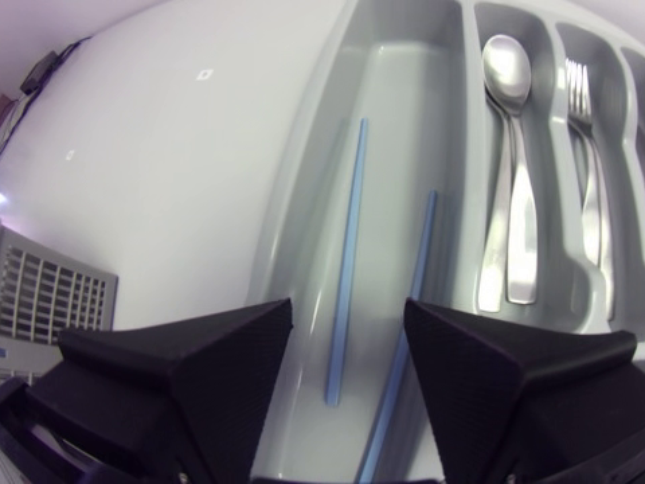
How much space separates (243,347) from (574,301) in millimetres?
134

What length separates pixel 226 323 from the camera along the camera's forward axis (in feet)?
0.268

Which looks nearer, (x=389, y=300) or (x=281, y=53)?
(x=389, y=300)

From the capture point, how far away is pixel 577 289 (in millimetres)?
101

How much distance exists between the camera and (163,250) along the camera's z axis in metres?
0.203

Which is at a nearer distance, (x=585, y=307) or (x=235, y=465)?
(x=235, y=465)

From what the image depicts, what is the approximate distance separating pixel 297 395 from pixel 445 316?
0.334 feet

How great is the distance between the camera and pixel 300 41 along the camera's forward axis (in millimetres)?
249

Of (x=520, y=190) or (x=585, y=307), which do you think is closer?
(x=585, y=307)

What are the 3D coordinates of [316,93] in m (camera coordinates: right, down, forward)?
(-0.004, -0.077, 0.146)

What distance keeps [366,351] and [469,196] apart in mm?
92

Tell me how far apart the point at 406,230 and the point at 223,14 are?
0.382 meters

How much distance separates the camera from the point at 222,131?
0.227m

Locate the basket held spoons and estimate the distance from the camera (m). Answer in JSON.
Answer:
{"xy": [505, 160], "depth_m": 0.158}

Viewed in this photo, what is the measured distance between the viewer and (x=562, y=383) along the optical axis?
40 mm

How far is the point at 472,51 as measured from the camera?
0.438 feet

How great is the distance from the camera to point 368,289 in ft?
0.529

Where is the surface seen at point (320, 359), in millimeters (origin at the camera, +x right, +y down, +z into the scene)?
(-2, 62, 154)
